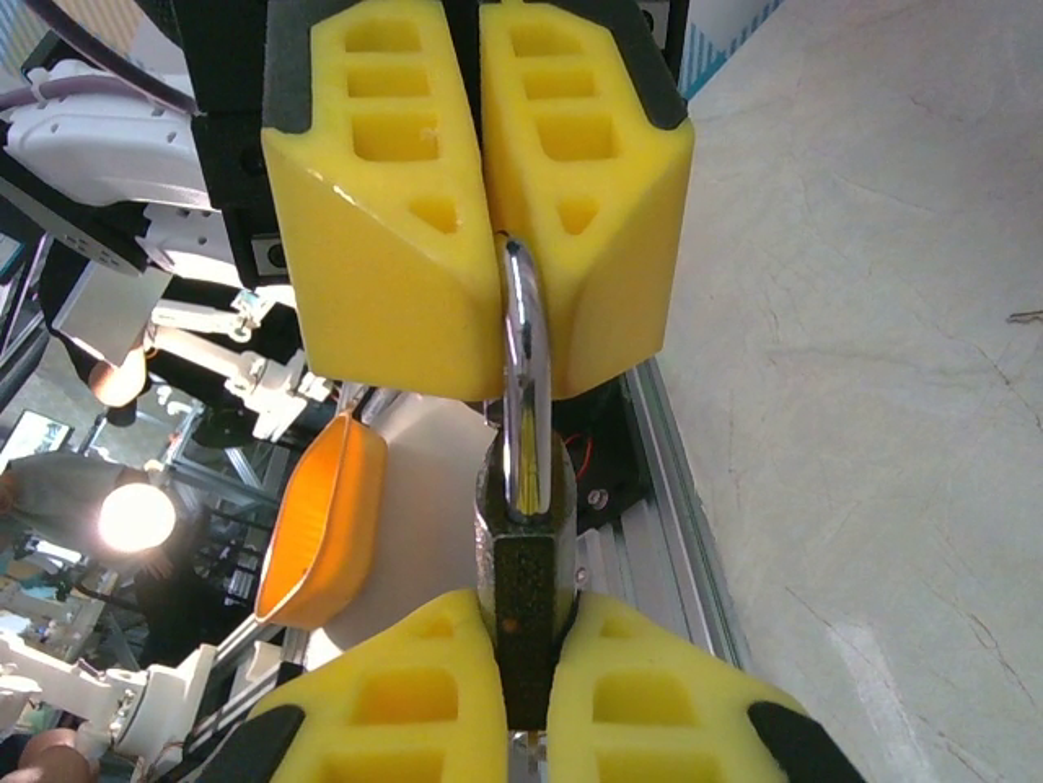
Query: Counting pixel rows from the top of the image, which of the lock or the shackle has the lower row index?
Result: the shackle
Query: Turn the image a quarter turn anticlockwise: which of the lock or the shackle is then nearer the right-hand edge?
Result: the lock
